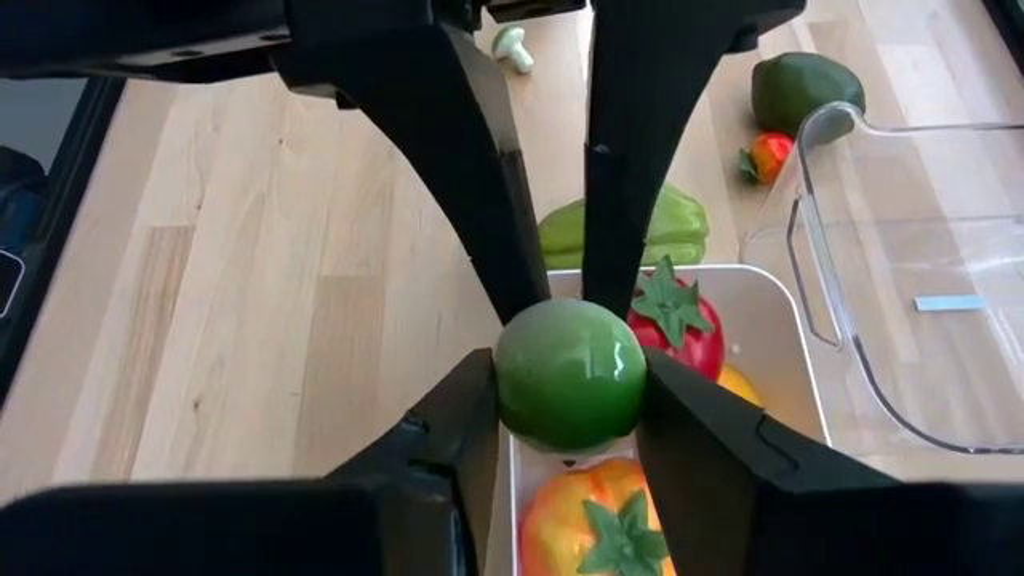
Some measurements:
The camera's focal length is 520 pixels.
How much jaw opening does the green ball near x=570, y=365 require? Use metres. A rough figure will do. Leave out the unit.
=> 0.03
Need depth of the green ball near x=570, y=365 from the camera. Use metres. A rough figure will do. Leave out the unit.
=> 0.09
